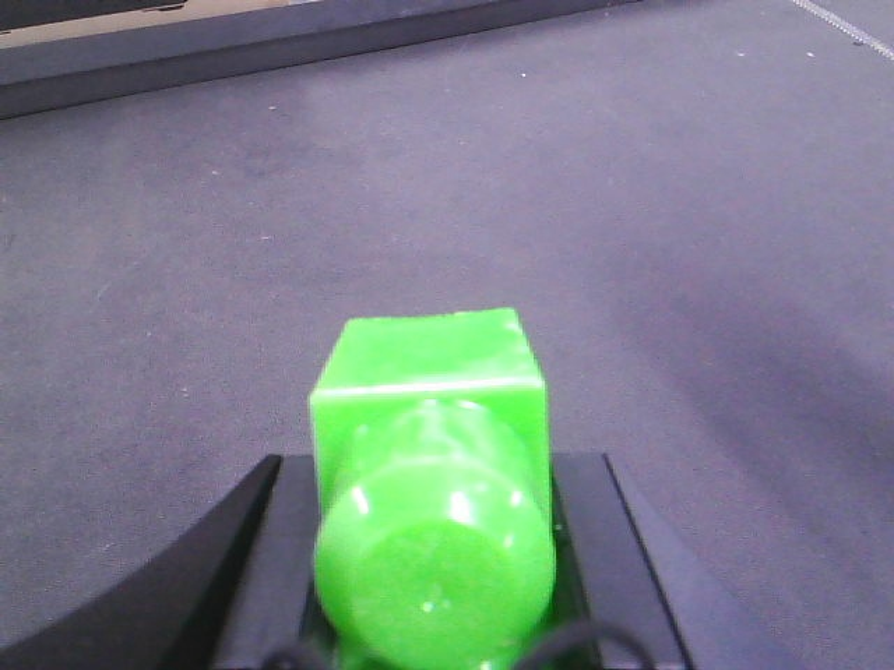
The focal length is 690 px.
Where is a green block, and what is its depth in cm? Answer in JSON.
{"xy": [436, 554], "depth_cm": 8.0}
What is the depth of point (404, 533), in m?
0.08
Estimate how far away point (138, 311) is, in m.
0.62
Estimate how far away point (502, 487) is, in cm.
8.3
